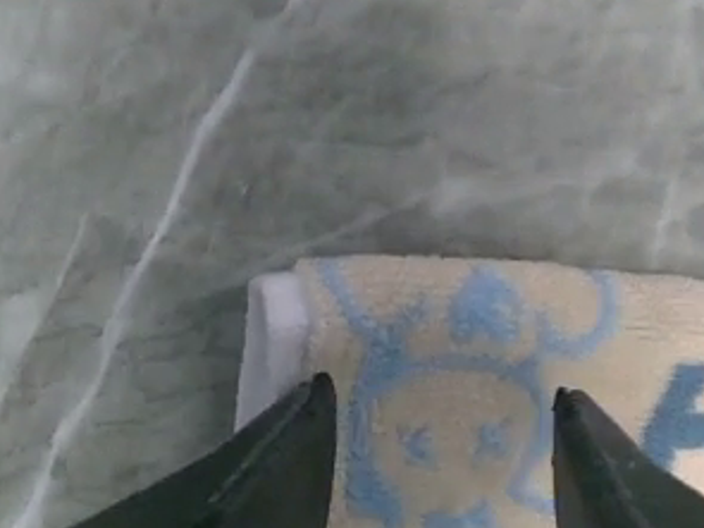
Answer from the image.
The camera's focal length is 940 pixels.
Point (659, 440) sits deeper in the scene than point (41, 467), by 2.5 centimeters.
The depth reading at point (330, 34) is 15.0 centimeters.
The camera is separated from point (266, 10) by 14.7 centimeters.
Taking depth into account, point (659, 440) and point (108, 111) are 11.8 centimeters apart.
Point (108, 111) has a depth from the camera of 14.4 centimeters.
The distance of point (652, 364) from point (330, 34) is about 8.4 centimeters.
